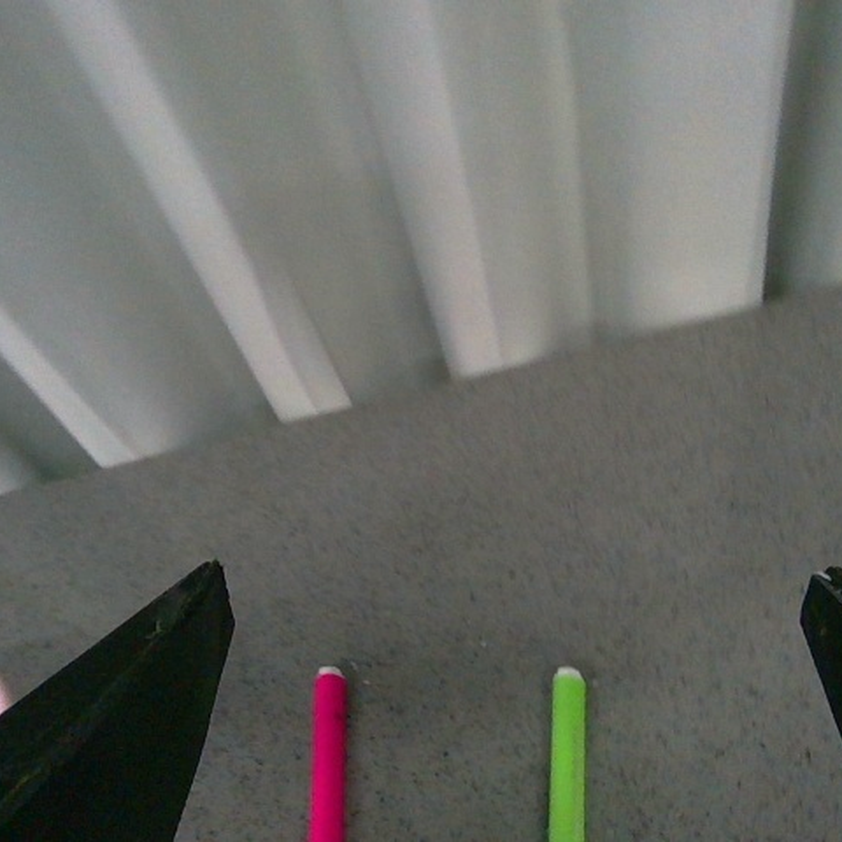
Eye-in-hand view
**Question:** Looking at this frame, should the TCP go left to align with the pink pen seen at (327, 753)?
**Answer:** yes

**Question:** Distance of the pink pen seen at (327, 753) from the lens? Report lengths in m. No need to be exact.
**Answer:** 0.34 m

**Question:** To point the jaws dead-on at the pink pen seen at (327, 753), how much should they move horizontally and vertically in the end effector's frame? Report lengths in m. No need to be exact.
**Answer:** 0.07 m to the left, 0.23 m down

